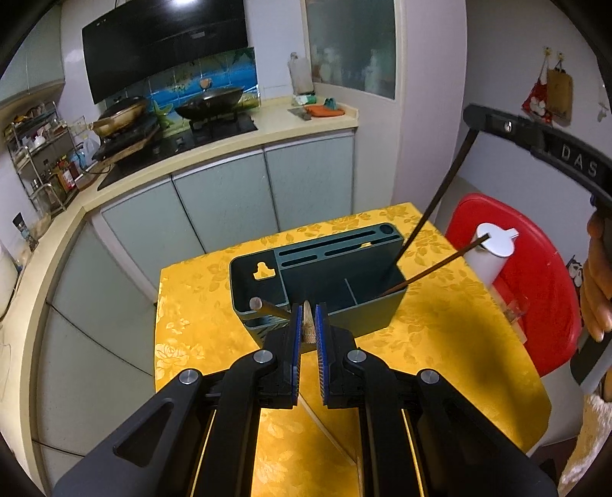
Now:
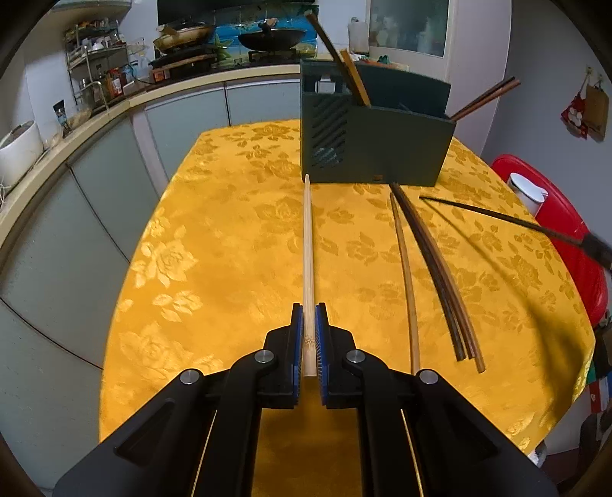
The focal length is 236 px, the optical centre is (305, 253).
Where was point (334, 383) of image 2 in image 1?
on the gripper
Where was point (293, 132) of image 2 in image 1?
hidden
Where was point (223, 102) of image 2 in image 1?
[175, 194]
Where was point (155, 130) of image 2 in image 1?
[116, 230]
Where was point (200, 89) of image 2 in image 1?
[148, 185]
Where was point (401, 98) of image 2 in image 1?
[345, 273]
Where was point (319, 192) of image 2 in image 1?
hidden
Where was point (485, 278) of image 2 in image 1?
hidden
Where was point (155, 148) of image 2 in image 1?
[122, 247]
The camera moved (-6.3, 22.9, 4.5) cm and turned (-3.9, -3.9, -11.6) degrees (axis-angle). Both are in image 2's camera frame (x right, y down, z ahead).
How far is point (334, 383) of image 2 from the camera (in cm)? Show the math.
In image 1: it moves with the camera, so can't triangulate
Estimated depth ≈ 6.7 cm
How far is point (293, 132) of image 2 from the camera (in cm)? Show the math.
In image 1: hidden, so can't triangulate
Estimated depth ≈ 44.1 cm
